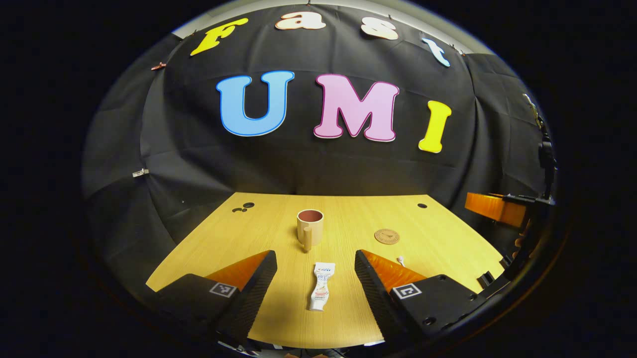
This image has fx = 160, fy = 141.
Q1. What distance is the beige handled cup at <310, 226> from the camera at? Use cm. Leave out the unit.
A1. 41.2

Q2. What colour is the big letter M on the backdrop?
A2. Pink

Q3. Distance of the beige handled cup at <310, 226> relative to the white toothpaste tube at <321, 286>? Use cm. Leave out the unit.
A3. 18.3

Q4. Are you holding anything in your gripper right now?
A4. No, my gripper is open and isn't holding anything.

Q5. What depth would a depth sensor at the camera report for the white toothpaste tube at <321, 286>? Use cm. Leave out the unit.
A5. 27.8

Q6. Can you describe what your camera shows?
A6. A fisheye view shows a wooden table with a handled mug, a round brown coaster and a white tube on it, in front of a black curtain with colourful letters reading "Fast UMI".

